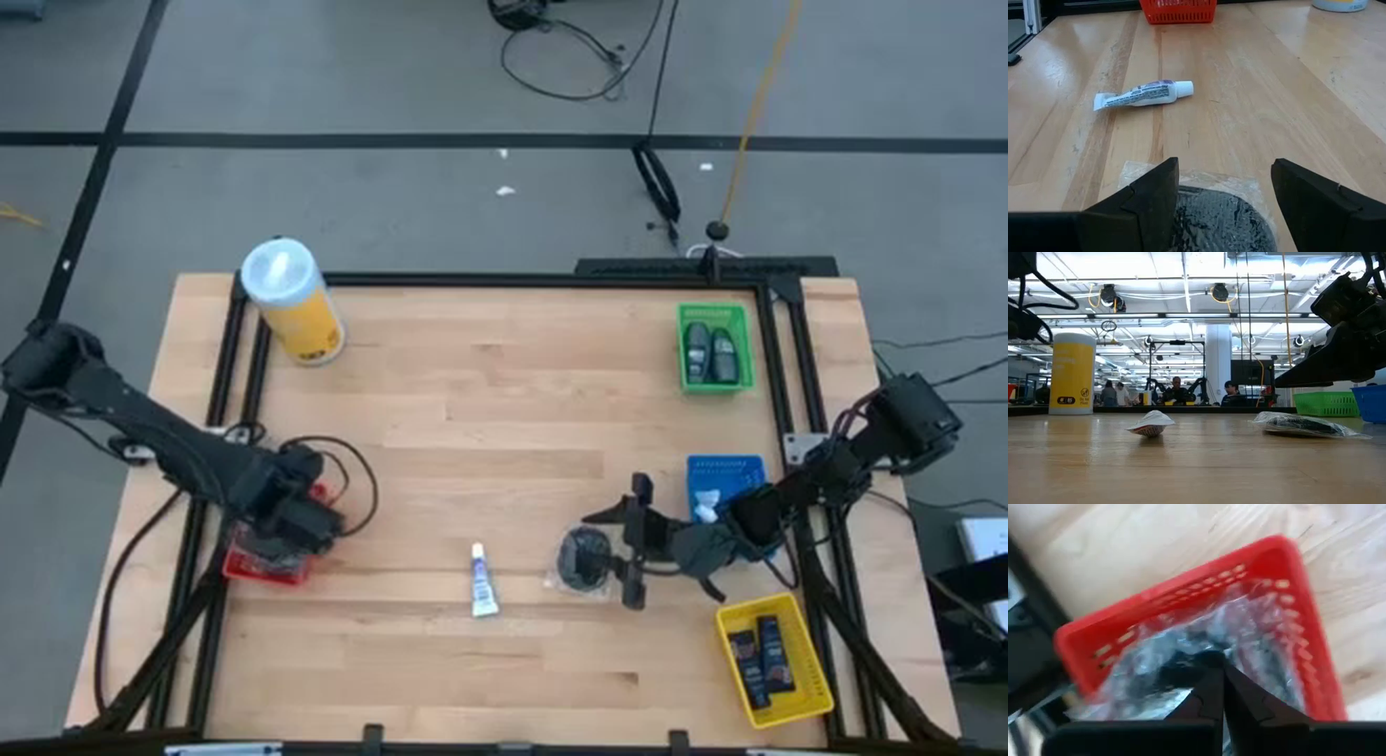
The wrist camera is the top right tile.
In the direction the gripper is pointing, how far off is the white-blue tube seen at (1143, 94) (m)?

approximately 0.127 metres

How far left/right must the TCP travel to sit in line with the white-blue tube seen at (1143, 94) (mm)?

left by 69 millimetres

